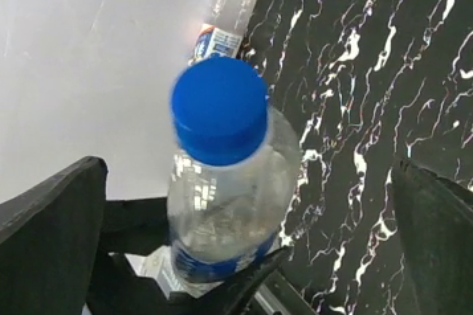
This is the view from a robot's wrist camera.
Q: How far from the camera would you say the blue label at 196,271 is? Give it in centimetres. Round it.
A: 26 cm
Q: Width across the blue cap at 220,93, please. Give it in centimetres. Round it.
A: 3 cm
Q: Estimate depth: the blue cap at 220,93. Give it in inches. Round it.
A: 6 in
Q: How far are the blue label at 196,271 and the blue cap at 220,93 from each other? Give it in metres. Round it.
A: 0.14 m
